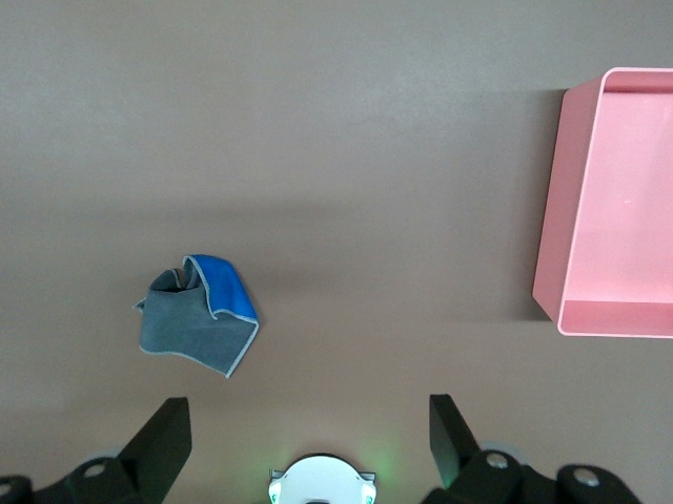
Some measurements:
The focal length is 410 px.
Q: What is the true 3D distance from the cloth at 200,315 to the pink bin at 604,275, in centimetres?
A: 60.9 centimetres
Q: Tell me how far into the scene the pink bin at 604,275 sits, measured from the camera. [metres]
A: 0.603 metres
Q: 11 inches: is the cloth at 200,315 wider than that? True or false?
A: false
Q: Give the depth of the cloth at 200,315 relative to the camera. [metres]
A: 0.615 metres
